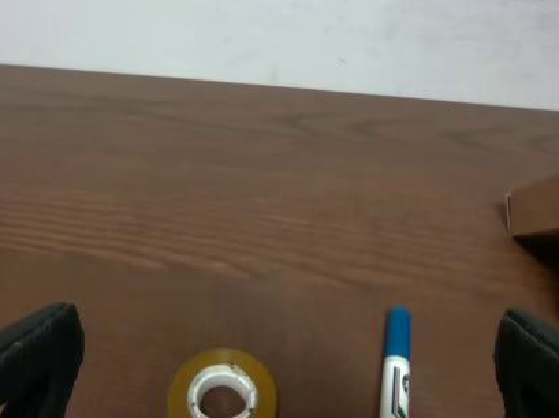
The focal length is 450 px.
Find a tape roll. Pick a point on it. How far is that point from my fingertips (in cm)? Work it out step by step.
Where the fingertips would meet: pixel (281, 329), depth ≈ 9.5 cm
Tape roll: pixel (219, 368), depth ≈ 23.9 cm
Ahead = object depth − fingertip depth = 23.9 − 9.5 = 14.4 cm
Right of the fingertips ≈ -3.5 cm
Down from the fingertips ≈ 7.2 cm
Total distance = √(ahead² + right² + down²) = √(14.4² + (-3.5)² + 7.2²) = 16.5 cm
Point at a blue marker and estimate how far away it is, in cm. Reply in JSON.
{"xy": [398, 336], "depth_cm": 26.7}
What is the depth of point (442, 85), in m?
0.574
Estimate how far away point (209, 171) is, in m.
0.430
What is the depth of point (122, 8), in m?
0.567
